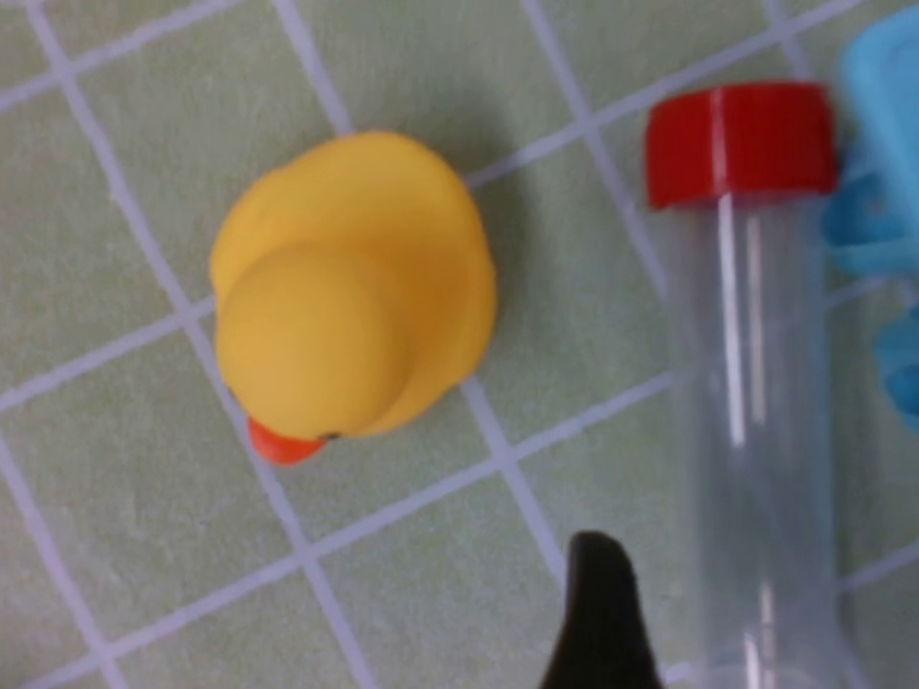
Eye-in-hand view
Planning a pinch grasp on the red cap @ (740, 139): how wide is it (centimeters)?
1.9 cm
